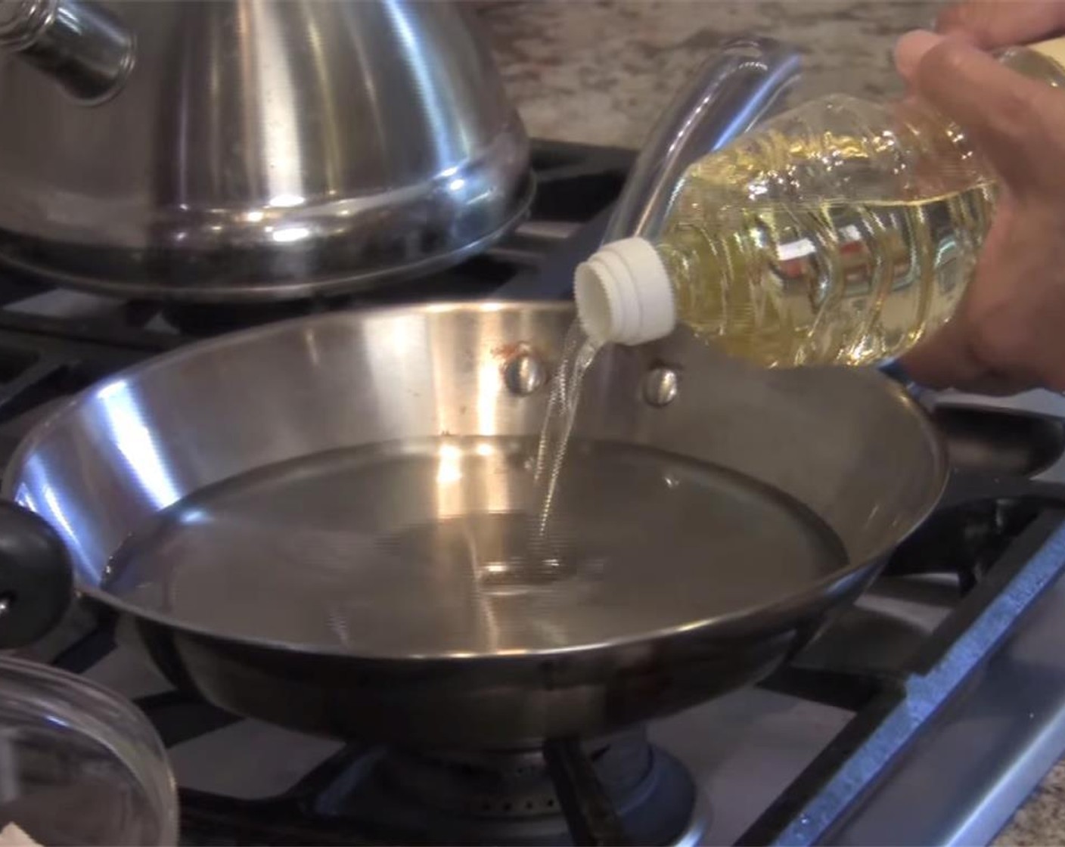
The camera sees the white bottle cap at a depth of 80.0 centimetres.
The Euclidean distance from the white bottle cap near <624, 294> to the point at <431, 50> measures 23.2 centimetres.
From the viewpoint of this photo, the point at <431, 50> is 99.7 centimetres away.
